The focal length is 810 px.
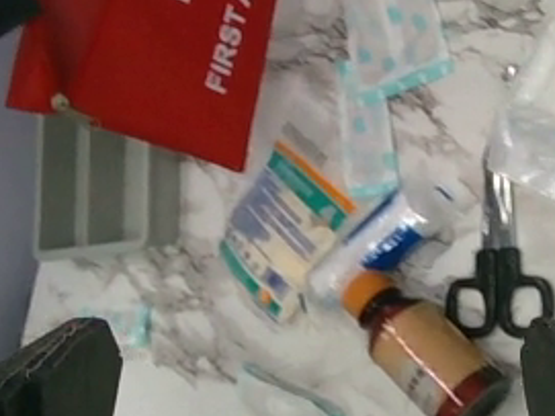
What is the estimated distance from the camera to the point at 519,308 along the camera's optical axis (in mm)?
411

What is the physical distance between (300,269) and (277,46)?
0.158m

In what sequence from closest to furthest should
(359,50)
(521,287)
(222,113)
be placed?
(521,287), (222,113), (359,50)

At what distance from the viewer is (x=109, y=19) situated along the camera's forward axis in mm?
434

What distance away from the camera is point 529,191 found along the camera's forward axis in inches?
16.39

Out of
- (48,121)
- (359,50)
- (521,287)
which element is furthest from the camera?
(48,121)

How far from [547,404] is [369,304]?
1.021 feet

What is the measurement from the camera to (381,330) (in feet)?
1.373

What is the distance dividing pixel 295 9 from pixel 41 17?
0.182m

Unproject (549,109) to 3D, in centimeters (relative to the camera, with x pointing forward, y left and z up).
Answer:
(39.4, -13.7, 4.9)

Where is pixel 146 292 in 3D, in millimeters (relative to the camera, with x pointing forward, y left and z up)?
(620, 98, -64)

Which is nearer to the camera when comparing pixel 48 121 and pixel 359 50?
pixel 359 50

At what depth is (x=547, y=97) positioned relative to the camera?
0.396 metres

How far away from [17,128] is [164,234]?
0.219 metres

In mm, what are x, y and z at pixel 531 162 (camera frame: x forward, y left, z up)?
(411, -133, 24)

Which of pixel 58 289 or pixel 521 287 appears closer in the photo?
pixel 521 287

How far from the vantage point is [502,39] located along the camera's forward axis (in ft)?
1.435

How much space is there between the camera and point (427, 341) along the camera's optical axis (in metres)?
0.403

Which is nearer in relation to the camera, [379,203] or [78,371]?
[78,371]

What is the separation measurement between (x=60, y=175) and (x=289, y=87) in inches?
9.54

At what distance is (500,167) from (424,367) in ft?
0.375

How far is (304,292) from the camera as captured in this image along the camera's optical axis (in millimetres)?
478

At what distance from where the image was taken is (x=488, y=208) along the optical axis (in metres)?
0.429
